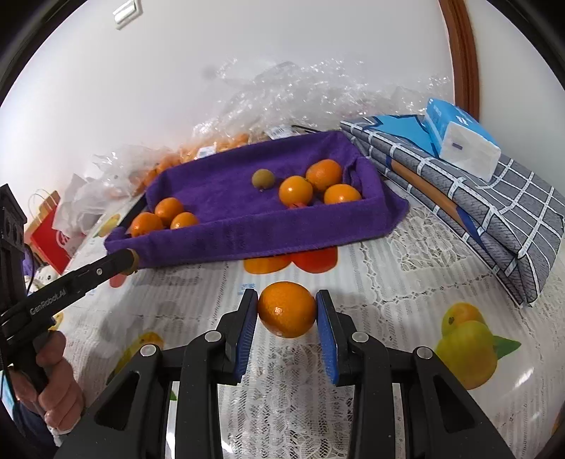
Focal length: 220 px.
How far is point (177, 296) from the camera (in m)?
0.177
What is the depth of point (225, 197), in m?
0.278
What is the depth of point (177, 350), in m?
0.071
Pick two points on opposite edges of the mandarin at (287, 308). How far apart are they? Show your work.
Real span: about 3.0 cm
Endpoints: (287, 281), (287, 338)
Apparent span = 338 - 281 = 57 px
